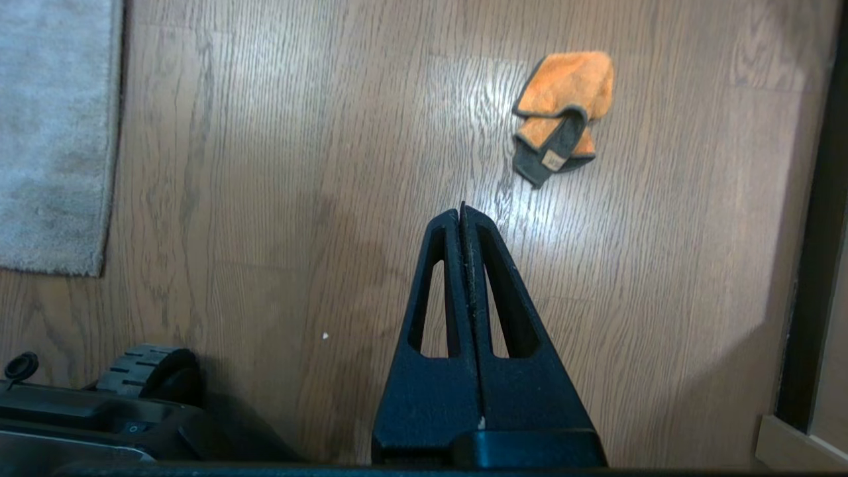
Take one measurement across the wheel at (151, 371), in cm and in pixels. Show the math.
Actual size ≈ 11.2 cm
Endpoints: (111, 366), (202, 379)
Size in pixels = √((202 - 111)² + (379 - 366)²) = 92 px
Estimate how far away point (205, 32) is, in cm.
55.6
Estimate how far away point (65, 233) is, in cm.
55.3
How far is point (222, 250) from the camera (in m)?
0.569
